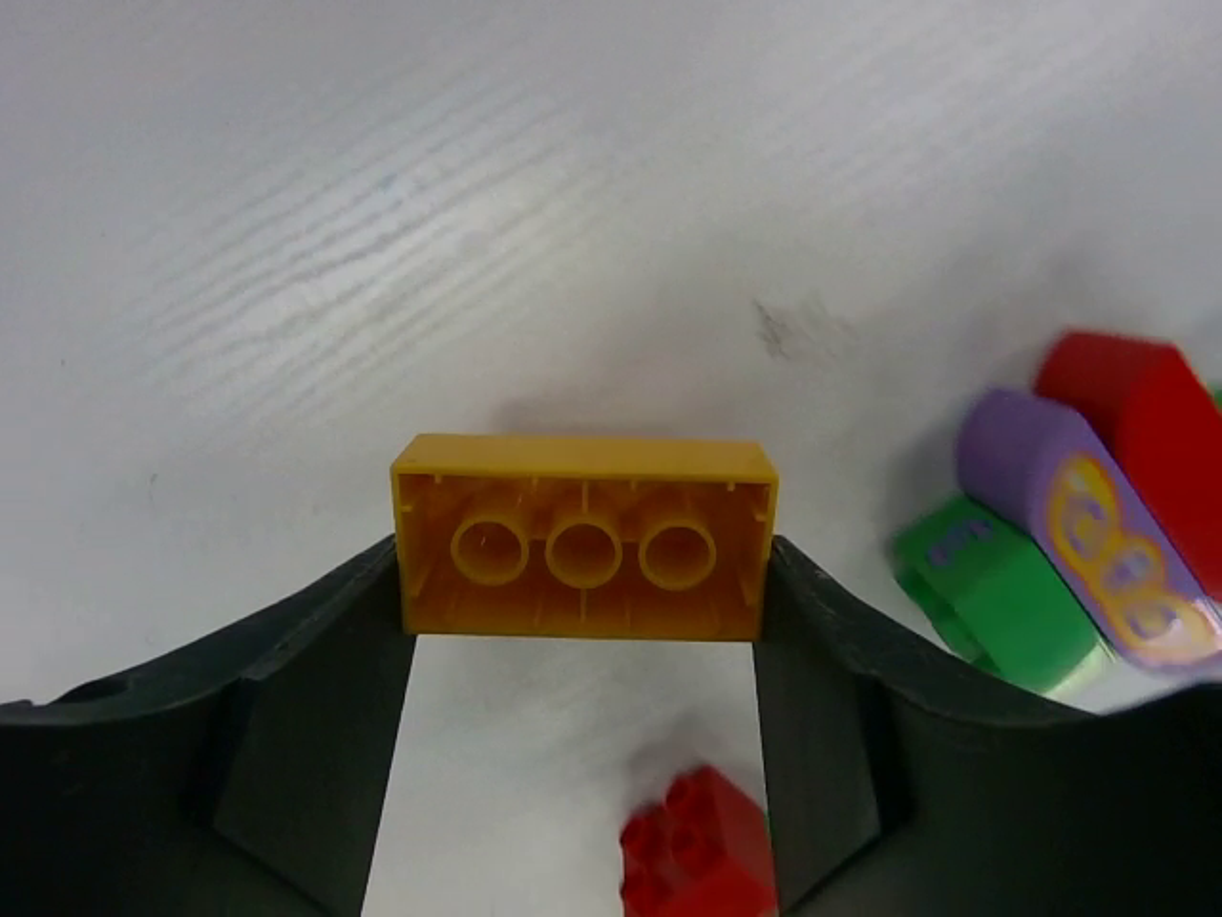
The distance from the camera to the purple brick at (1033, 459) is 13.7 centimetres.
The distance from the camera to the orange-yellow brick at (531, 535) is 12.3 centimetres.
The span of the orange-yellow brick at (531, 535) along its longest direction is 6.0 centimetres.
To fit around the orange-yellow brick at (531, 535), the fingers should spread 3.4 centimetres.
